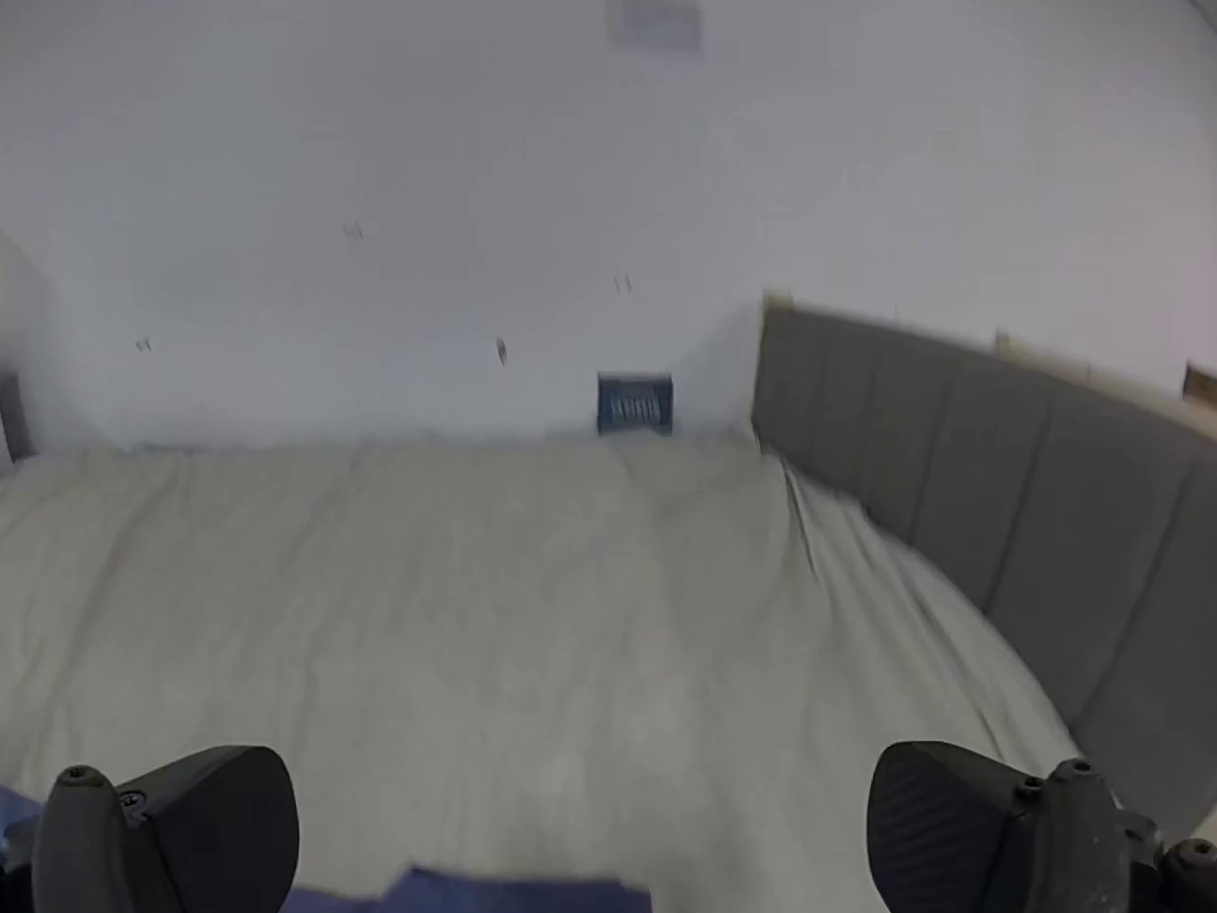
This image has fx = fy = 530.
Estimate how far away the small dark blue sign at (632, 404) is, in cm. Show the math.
Actual size: about 17.6 cm
Opposite edges: (598, 404), (672, 405)
Size in the image = sqrt((672 - 598)^2 + (405 - 404)^2) = 74 px
Depth = focal length * actual size / size in the image = 530 * 17.6 / 74 = 126.1 cm
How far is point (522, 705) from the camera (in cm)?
43.5
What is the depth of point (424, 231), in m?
1.038
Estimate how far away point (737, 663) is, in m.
0.480
